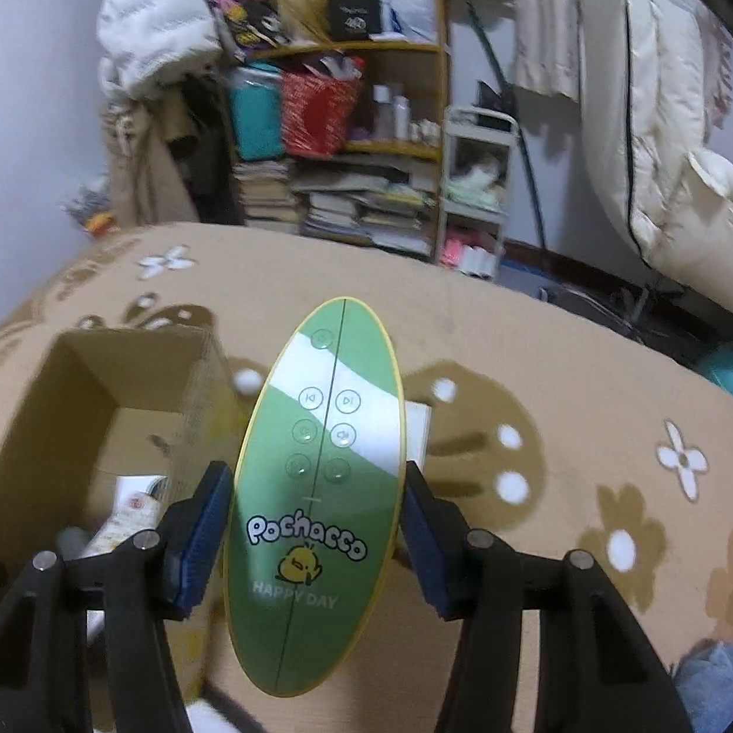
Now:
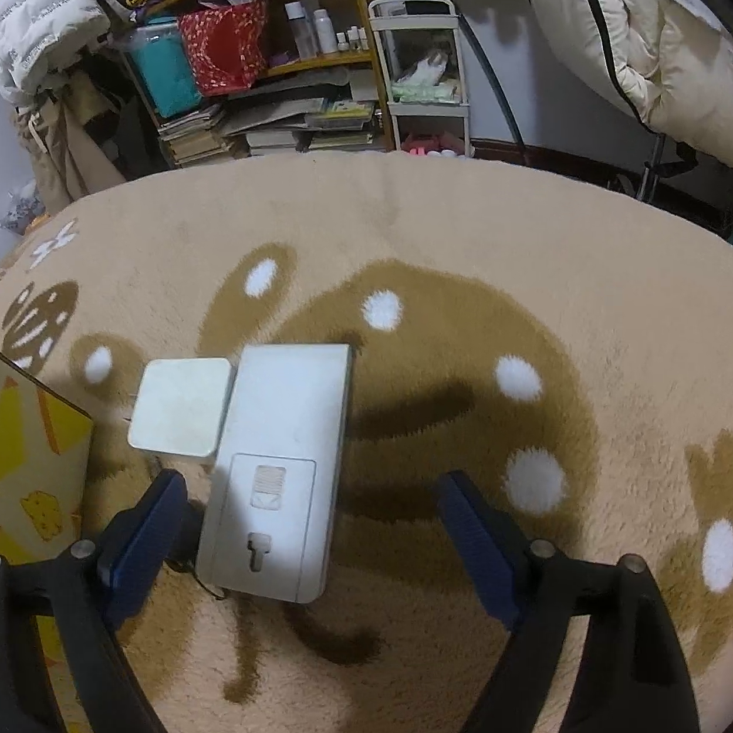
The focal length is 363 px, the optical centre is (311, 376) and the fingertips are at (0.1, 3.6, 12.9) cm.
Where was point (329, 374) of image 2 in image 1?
[415, 418]
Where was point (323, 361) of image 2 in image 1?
[415, 411]
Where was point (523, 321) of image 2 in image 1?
[516, 408]
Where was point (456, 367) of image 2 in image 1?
[478, 425]
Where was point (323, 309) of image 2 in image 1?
[410, 382]
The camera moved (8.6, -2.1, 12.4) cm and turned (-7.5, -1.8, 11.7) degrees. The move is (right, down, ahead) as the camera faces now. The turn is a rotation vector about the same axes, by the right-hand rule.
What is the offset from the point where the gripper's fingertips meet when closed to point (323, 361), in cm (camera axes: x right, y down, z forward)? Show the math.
In image 1: (415, 411)
Lens distortion: small
Without the rotation = (415, 411) rotated by (7.5, 1.8, -11.7) degrees = (428, 341)
Parallax in x = 428 - 323 = 105 px
Pixels from centre = 428 - 311 = 117 px
Depth = (focal length * move right - pixels from centre * move ahead) / parallax = (363 * 8.6 - 117 * 12.4) / 105 = (3121.8 - 1450.8) / 105 = 1671 / 105 = 15.9 cm
Right of the camera = (x - centre x) * depth / focal length = (323 - 311) * 15.9 / 363 = 0.5 cm
Down from the camera = (y - centre y) * depth / focal length = (361 - 376) * 15.9 / 363 = -0.7 cm
From the fingertips = (right, down, depth) - fingertips = (0.5, -0.7, 15.9) - (0.1, 3.6, 12.9) = (0.4, -4.3, 3.0) cm
Is that point where the fingertips would close? no
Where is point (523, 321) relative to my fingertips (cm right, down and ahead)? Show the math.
In image 1: (516, 408)
Lens distortion: too large to triangulate
Estimated depth ≈ 14.9 cm
Right of the camera ≈ 10.0 cm
Down from the camera ≈ -2.6 cm
From the fingertips = (right, down, depth) - fingertips = (10.0, -2.6, 14.9) - (0.1, 3.6, 12.9) = (9.9, -6.2, 2.0) cm
Is that point where the fingertips would close? no
